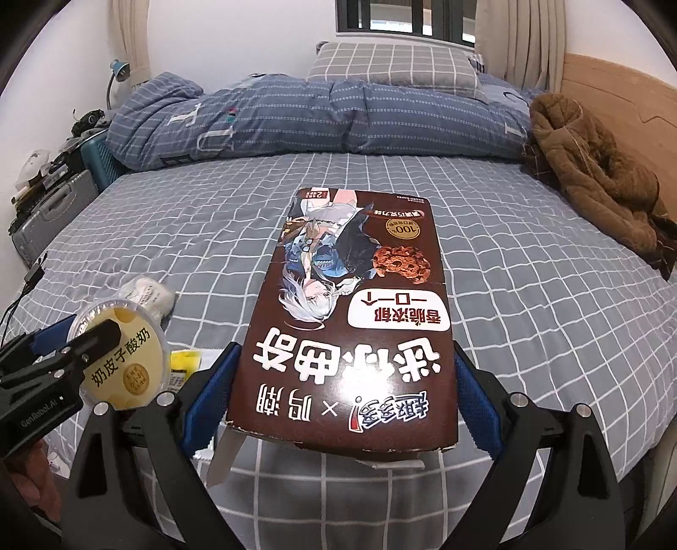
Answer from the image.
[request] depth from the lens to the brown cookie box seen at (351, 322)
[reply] 10.8 cm from the camera.
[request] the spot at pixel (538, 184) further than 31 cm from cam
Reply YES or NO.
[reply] YES
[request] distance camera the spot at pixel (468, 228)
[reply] The camera is 39.0 cm from the spot at pixel (468, 228).
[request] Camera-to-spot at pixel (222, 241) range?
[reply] It's about 37.2 cm away.
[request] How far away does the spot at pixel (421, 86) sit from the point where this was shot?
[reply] 64.9 cm or so.
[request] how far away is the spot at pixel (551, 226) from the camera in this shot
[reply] Approximately 40.0 cm.
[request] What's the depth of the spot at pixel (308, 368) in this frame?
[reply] The spot at pixel (308, 368) sits about 9.6 cm away.
